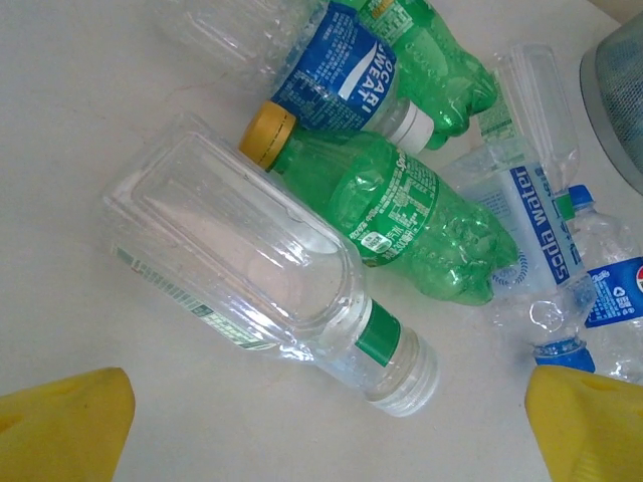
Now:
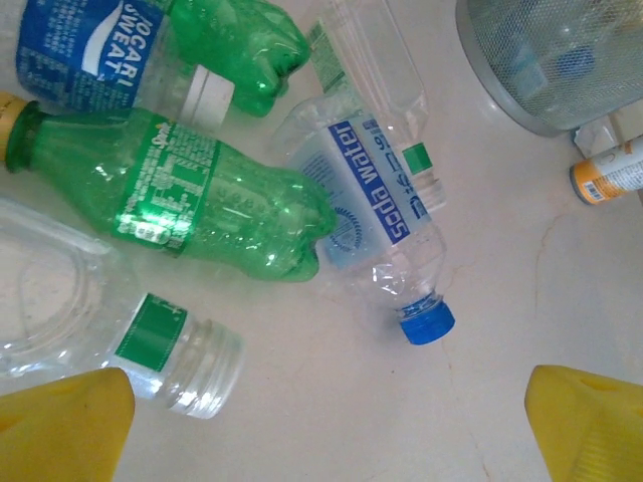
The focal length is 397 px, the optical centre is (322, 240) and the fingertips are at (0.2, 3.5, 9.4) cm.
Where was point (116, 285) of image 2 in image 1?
[362, 284]
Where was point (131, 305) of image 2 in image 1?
[367, 304]
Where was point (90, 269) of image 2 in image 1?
[351, 267]
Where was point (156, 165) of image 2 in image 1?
[398, 184]
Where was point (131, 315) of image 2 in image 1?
[368, 313]
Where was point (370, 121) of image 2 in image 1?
[539, 168]
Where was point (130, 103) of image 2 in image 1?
[360, 127]
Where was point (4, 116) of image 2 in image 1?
[284, 127]
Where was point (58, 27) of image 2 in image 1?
[332, 58]
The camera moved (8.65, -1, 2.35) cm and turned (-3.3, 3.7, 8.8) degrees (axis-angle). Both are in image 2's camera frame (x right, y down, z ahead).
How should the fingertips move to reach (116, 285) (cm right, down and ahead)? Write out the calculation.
Same point in image 1: (362, 284)
Lens distortion: small
Corrected for the turn = (362, 284) rotated by (3.3, -3.7, -8.8) degrees = (341, 256)
Shift in x = 341 - 116 = 225 px
Pixels from centre = 341 - 322 = 19 px
Depth = (focal length * move right - pixels from centre * move ahead) / shift = (397 * 8.65 - 19 * 2.35) / 225 = (3434.05 - 44.65) / 225 = 3389.4 / 225 = 15.1 cm
Right of the camera = (x - centre x) * depth / focal length = (116 - 322) * 15.1 / 397 = -7.8 cm
Down from the camera = (y - centre y) * depth / focal length = (285 - 240) * 15.1 / 397 = 1.7 cm
Offset = (right, down, depth) - fingertips = (-7.8, 1.7, 15.1) - (0.2, 3.5, 9.4) = (-8.0, -1.8, 5.7) cm
Between the fingers? no
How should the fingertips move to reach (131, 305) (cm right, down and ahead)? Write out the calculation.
Same point in image 1: (367, 304)
Lens distortion: small
Corrected for the turn = (367, 304) rotated by (3.3, -3.7, -8.8) degrees = (348, 275)
Shift in x = 348 - 131 = 217 px
Pixels from centre = 348 - 322 = 26 px
Depth = (focal length * move right - pixels from centre * move ahead) / shift = (397 * 8.65 - 26 * 2.35) / 217 = (3434.05 - 61.1) / 217 = 3372.95 / 217 = 15.5 cm
Right of the camera = (x - centre x) * depth / focal length = (131 - 322) * 15.5 / 397 = -7.5 cm
Down from the camera = (y - centre y) * depth / focal length = (305 - 240) * 15.5 / 397 = 2.5 cm
Offset = (right, down, depth) - fingertips = (-7.5, 2.5, 15.5) - (0.2, 3.5, 9.4) = (-7.7, -1.0, 6.1) cm
Between the fingers? no
